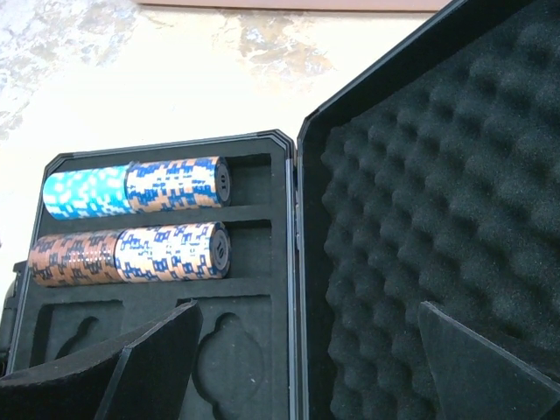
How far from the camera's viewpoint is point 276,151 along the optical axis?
283 millimetres

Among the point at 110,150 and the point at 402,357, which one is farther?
the point at 110,150

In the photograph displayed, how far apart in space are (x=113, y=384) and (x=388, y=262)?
0.160 m

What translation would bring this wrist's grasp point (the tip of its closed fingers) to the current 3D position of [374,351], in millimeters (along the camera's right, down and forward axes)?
(41, 42, 63)

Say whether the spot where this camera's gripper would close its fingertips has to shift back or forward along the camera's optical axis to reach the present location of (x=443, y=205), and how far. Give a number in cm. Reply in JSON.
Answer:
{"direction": "forward", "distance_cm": 3.7}

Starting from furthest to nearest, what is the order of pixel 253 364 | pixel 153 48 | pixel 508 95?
pixel 153 48
pixel 253 364
pixel 508 95

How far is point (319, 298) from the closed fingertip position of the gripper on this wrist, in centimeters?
10.0

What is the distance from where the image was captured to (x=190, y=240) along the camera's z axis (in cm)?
25.8

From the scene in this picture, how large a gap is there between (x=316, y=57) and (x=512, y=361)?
336 millimetres

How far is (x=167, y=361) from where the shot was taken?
11.2cm

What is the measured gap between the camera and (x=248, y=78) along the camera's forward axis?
0.372m

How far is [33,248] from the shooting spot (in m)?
0.287

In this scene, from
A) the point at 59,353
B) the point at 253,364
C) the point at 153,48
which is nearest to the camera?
the point at 253,364

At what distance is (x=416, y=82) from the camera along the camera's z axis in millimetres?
208

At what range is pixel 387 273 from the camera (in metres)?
0.209

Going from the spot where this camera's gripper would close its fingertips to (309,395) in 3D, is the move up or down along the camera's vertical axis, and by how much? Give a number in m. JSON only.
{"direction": "down", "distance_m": 0.073}

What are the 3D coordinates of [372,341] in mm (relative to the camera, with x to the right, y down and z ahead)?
(52, 75, 210)

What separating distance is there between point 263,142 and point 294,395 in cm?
17.5

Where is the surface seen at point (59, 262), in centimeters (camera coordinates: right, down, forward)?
(-15.4, 3.7, 27.8)

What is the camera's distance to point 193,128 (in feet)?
1.212

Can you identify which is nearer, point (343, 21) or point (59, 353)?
point (59, 353)

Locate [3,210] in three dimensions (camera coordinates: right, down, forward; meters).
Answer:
(-0.269, 0.001, 0.394)

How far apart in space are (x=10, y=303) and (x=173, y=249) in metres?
0.146

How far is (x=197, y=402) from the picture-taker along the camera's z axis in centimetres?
25.4

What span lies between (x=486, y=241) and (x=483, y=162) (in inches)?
1.42

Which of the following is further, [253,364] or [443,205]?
[253,364]

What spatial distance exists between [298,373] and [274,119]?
21.9 centimetres
